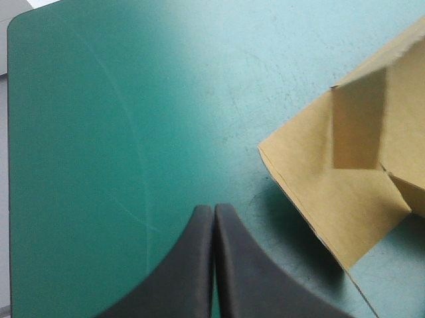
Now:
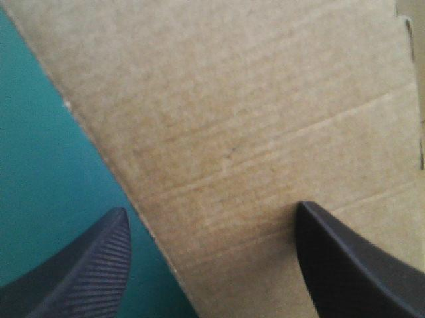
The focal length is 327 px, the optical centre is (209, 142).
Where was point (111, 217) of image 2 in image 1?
on the gripper
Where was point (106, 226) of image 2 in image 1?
on the gripper
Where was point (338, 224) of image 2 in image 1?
on the gripper
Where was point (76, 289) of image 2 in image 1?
on the gripper
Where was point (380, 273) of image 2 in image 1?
on the gripper
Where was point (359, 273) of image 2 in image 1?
on the gripper
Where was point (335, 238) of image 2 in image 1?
on the gripper
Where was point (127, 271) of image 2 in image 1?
on the gripper
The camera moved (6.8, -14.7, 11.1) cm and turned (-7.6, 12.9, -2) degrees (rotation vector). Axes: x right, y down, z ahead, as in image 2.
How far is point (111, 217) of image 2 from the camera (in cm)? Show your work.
Same point in image 1: it moves with the camera, so can't triangulate
Depth by eye ~ 10.5 cm
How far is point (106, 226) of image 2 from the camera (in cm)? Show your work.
Same point in image 1: it moves with the camera, so can't triangulate
Depth by eye ~ 9.9 cm
